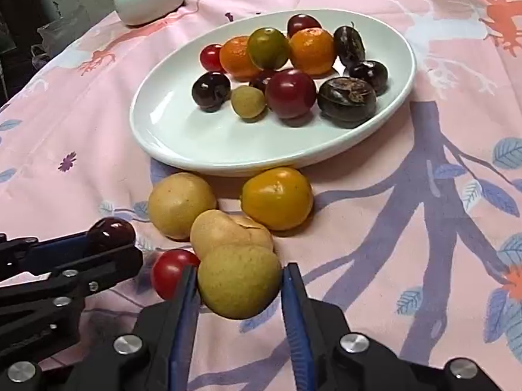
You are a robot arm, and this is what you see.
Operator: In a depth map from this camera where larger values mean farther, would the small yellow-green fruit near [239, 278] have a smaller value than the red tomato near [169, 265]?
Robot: yes
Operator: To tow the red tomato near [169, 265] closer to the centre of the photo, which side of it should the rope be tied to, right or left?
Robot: right
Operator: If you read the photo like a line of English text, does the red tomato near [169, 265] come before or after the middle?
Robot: before
